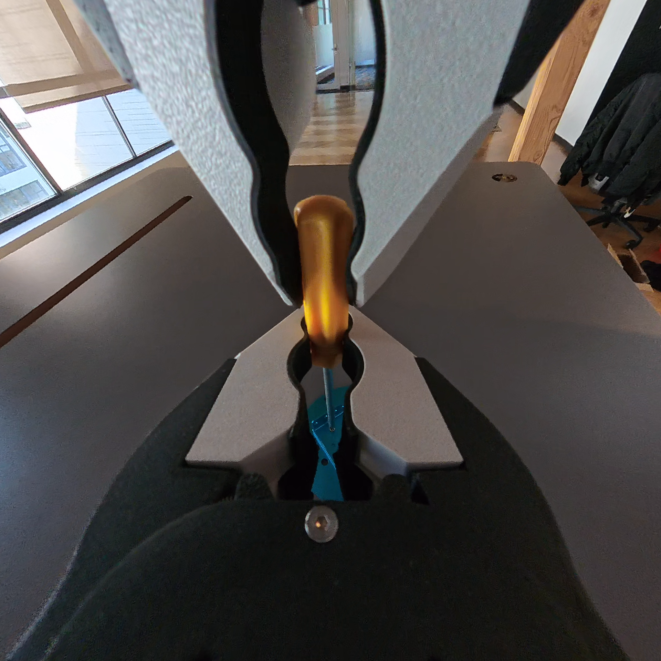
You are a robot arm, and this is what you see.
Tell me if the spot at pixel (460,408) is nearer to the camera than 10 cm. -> Yes.
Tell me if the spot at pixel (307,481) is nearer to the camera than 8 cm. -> No.
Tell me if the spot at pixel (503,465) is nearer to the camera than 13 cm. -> Yes.
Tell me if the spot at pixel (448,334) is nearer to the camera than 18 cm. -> No.
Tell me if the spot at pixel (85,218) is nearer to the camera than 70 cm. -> Yes.
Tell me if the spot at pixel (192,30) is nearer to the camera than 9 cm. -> Yes.
